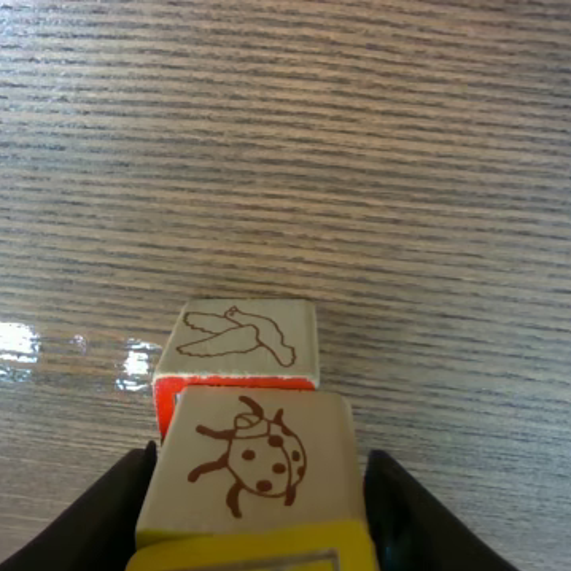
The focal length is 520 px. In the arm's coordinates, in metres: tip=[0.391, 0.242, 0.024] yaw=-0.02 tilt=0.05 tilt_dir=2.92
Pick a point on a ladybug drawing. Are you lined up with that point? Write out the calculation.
Ladybug drawing: at (261, 458)
Spot straight below the gripper: (266, 373)
Gap right in the picture ≈ 0.001 m
Gap up in the picture ≈ 0.016 m (measured parallel to the ground, though from here the point appears below the landing spot)
Picture right, in the arm's axes = (cos(yaw), sin(yaw)) = (cos(-0.02), sin(-0.02)) = (1.000, -0.020)
Picture up, in the arm's axes = (-sin(yaw), cos(yaw)) = (0.020, 1.000)
Move = gap right × picture right + gap up × picture up = 0.001 × (1.000, -0.020) + 0.016 × (0.020, 1.000) = (0.001, 0.016) m
Goal = tip + move = (0.391, 0.242) + (0.001, 0.016) = (0.392, 0.258) m
Length of the move = √(0.001² + 0.016²) = 0.016 m
Lined up (within 0.02 m)? 0.016 < 0.02, so yes
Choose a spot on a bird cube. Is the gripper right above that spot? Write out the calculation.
Bird cube: at (244, 341)
Spot straight below the gripper: (266, 373)
Gap right in the picture ≈ -0.003 m
Gap up in the picture ≈ 0.020 m
Picture right, in the arm's axes = (cos(yaw), sin(yaw)) = (cos(-0.02), sin(-0.02)) = (1.000, -0.020)
Picture up, in the arm's axes = (-sin(yaw), cos(yaw)) = (0.020, 1.000)
Move = gap right × picture right + gap up × picture up = -0.003 × (1.000, -0.020) + 0.020 × (0.020, 1.000) = (-0.003, 0.020) m
Goal = tip + move = (0.391, 0.242) + (-0.003, 0.020) = (0.388, 0.262) m
Length of the move = √((-0.003)² + 0.020²) = 0.02022 m
Lined up (within 0.02 m)? 0.02022 ≥ 0.02, so no
